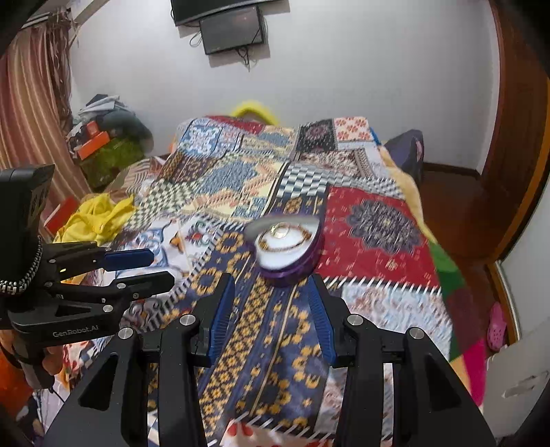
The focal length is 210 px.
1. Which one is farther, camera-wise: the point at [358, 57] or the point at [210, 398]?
the point at [358, 57]
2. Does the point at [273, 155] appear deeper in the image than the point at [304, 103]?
no
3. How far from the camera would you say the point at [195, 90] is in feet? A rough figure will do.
4 feet
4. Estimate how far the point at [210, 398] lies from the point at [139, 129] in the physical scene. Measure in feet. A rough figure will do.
6 feet
